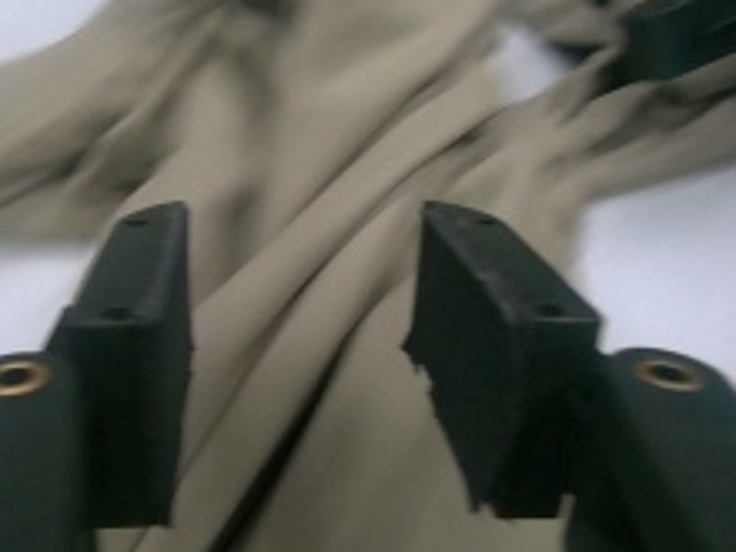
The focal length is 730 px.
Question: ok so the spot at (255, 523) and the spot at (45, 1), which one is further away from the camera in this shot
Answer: The spot at (45, 1)

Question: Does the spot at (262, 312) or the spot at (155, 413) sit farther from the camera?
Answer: The spot at (262, 312)

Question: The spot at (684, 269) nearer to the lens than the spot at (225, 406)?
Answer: No

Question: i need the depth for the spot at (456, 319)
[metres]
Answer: 0.102 m

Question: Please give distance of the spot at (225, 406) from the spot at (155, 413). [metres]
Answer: 0.088 m

